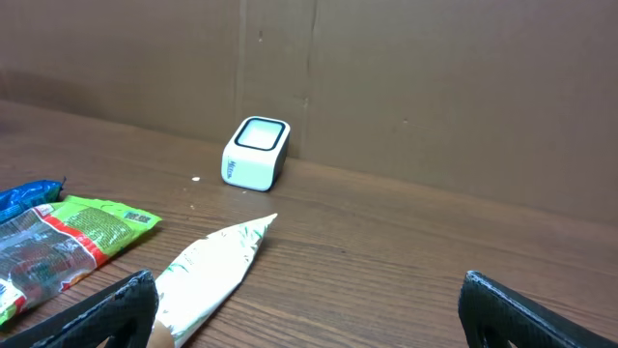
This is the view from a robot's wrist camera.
As a diptych made by cutting this image in two, which panel omits the green packet @ <61, 240>, left or right?
Right
Seen from the reverse side of a transparent slide of this photo, which side of the white tube is the green packet @ <61, 240> on: right or left?
Right
To approach the white tube from its side facing toward the gripper, should you come in from the left or right, in the camera's view?
Right
